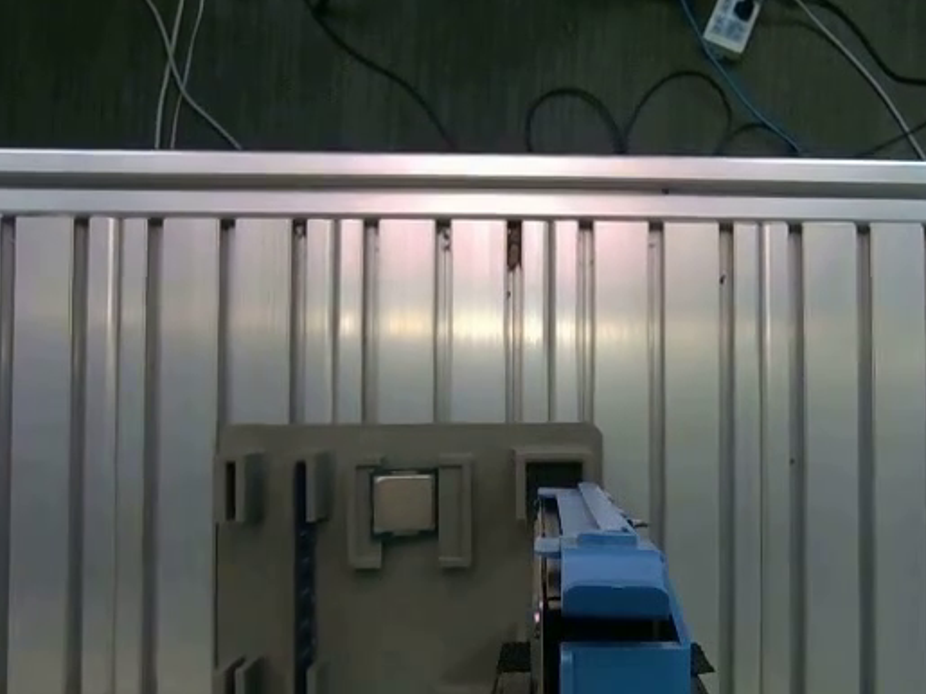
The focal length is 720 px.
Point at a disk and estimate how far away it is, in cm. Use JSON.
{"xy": [599, 651], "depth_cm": 11.3}
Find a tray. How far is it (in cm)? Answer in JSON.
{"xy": [268, 574], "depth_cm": 38.2}
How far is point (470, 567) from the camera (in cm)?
38.4
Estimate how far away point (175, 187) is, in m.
0.398
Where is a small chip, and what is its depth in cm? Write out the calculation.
Pixel: (405, 502)
Opposite edges: (373, 503), (436, 503)
Span in the image = 436 - 373 = 63 px
True span ~ 3.3 cm
Depth = focal length * true span / span in the image = 720 * 3.3 / 63 = 37.7 cm
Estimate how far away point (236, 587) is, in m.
0.383
